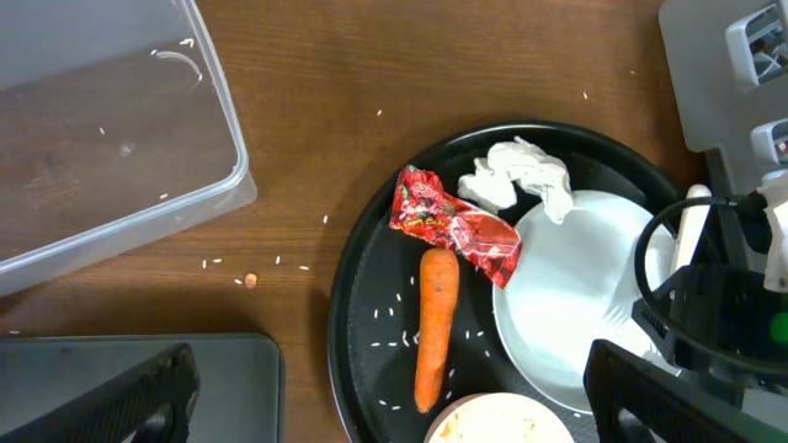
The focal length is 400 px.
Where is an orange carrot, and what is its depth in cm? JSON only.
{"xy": [436, 323], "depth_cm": 31.4}
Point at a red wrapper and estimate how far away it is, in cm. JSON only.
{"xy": [450, 222], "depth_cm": 32.9}
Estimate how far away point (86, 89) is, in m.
0.331
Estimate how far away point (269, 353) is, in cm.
31.4
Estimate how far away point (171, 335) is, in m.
0.308
